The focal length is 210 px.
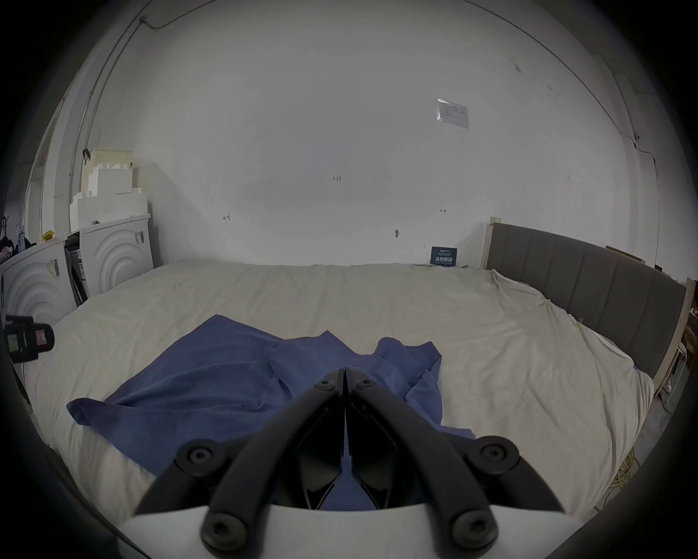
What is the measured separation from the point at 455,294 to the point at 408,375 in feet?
1.599

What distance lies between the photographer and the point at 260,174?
978 mm

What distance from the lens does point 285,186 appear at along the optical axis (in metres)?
1.009

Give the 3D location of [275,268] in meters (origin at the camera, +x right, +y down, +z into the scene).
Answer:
(-0.365, -0.060, 0.983)

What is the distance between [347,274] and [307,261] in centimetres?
34.1

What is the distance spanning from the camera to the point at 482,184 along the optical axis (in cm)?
102.3

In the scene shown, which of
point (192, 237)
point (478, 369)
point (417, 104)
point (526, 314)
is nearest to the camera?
point (478, 369)

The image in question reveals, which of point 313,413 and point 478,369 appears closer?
point 313,413

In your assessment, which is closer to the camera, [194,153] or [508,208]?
[194,153]

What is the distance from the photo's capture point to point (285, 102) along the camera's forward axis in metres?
0.841

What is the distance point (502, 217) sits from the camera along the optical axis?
42.92 inches

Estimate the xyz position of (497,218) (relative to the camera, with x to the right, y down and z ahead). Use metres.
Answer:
(0.897, -0.374, 1.017)

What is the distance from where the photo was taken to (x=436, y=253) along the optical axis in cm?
116.2

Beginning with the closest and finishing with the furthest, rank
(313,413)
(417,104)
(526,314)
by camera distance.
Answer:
(313,413) < (526,314) < (417,104)

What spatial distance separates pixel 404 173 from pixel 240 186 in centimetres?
91.4

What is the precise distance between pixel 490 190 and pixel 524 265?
57.3 centimetres

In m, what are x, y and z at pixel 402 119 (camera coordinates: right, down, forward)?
(0.293, -0.894, 0.901)

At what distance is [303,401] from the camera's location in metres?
0.072

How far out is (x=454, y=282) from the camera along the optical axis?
83.5 cm

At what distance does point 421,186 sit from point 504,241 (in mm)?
555

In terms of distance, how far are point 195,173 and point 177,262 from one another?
0.562 meters

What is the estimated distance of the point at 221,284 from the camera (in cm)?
72.3

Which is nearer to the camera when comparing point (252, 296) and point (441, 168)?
point (252, 296)
